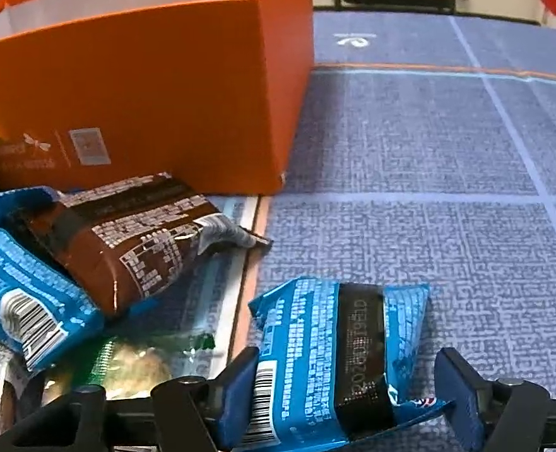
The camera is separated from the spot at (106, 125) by 22.3 centimeters.
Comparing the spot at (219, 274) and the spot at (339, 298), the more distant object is the spot at (219, 274).
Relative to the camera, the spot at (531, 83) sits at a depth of 32.2 centimeters.
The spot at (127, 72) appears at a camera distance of 20.1 centimeters.
